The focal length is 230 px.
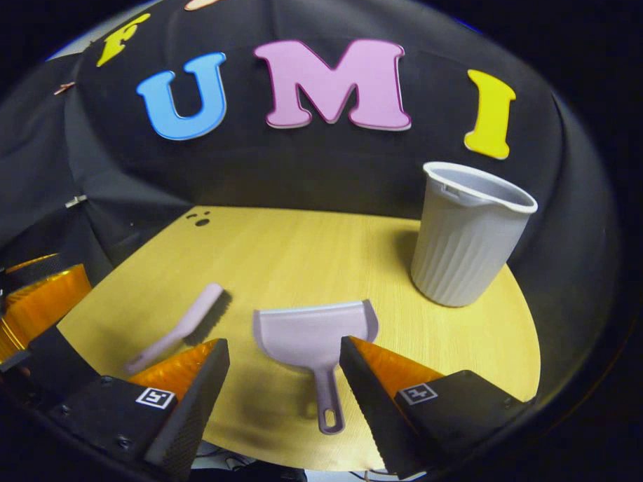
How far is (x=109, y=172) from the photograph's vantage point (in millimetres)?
465

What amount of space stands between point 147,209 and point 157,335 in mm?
551

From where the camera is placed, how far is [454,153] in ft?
1.386

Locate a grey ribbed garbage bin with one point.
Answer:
[466,235]

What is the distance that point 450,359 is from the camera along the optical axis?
0.835ft

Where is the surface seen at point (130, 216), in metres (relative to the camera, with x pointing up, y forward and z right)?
(0.103, 0.557, -0.643)

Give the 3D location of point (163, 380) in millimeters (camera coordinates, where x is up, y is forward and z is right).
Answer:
(-78, 68, -73)

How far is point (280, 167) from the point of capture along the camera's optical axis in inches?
20.49

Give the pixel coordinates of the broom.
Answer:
(181,327)

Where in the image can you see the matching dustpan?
(314, 331)

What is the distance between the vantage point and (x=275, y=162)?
0.509 meters

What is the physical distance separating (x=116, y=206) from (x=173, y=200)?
9.04 inches

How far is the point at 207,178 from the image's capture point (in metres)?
0.551

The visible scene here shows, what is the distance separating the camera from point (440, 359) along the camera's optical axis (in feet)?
0.842

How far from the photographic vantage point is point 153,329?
0.879ft
